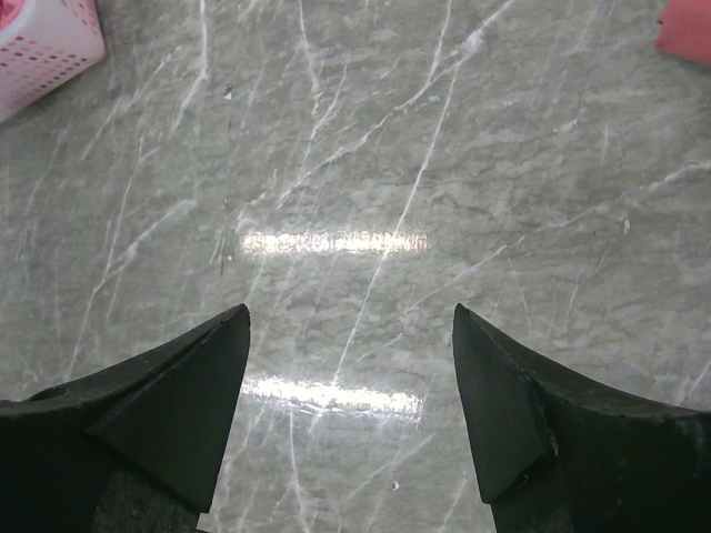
Say whether the arm needs to shift left or right to align with the cloth @ (684, 19).

right

What's the approach-axis offset to the cloth @ (684, 19) from the fingertips in mm?

212 mm

